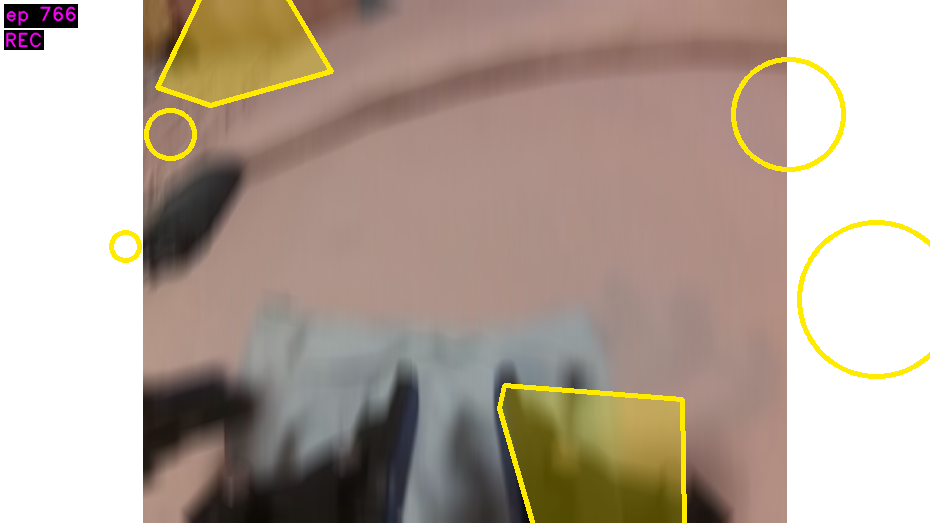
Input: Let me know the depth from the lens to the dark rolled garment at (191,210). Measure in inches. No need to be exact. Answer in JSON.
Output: {"value_in": 20}
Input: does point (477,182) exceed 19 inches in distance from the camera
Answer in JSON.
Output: {"value": false}
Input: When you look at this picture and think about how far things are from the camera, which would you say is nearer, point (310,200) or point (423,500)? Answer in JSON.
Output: {"value": "point (423,500)"}
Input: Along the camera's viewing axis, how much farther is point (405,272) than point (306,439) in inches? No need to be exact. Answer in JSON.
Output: {"value_in": 3}
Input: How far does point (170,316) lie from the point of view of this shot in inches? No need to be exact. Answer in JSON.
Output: {"value_in": 17}
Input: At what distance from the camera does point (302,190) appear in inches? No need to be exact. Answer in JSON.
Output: {"value_in": 19}
